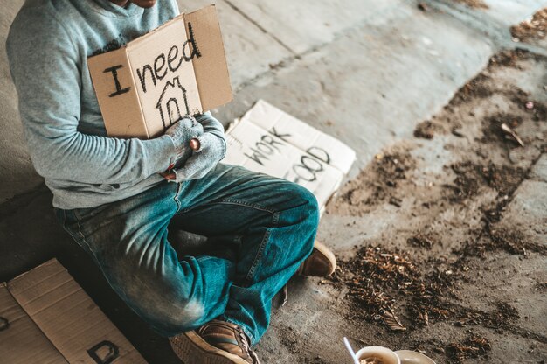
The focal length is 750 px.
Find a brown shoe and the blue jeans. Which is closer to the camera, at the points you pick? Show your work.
Brown shoe: pixel (318, 262), depth ≈ 196.1 cm
Blue jeans: pixel (205, 277), depth ≈ 170.8 cm
Comparison: 170.8 < 196.1
Closer to the camera: blue jeans
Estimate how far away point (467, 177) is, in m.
2.479
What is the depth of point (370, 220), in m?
2.274
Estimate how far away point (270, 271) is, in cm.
178.6
